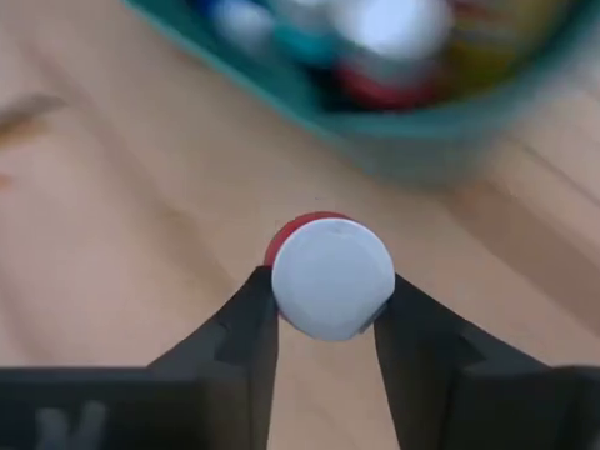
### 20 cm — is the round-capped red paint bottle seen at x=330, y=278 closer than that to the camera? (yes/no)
Yes

